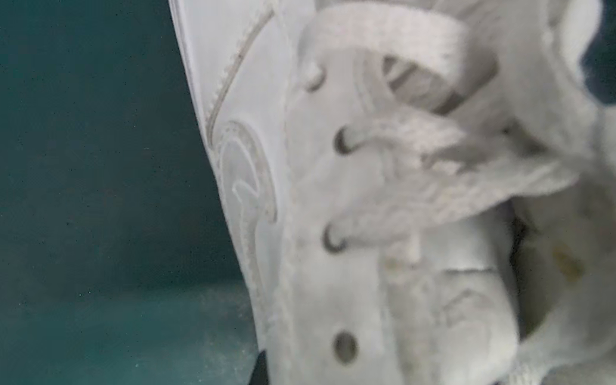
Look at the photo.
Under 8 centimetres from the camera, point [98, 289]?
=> No.
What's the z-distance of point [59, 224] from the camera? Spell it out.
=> Fifteen centimetres.
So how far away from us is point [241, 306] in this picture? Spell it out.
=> Sixteen centimetres.
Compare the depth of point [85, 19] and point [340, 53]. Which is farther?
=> Point [85, 19].
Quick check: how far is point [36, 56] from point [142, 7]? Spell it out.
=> Four centimetres.
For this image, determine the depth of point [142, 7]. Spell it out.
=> Fourteen centimetres.
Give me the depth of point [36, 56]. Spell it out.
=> Fourteen centimetres.
